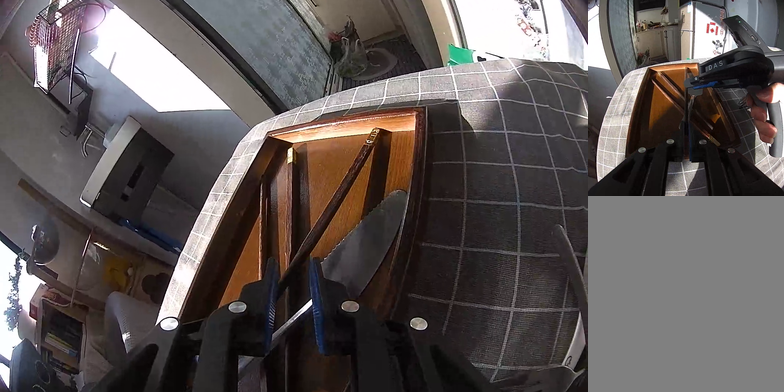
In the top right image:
Q1. The wooden tray at (638, 98) closer than 300 millimetres to the lens?
A1. yes

Q2. From the camera's viewpoint, is the fork at (742, 102) closer in than the dark chopstick at (685, 105)?
A2. no

Q3. what depth is the grey checked tablecloth at (616, 105) at
Answer in mm. Leave out the unit.
A3. 201

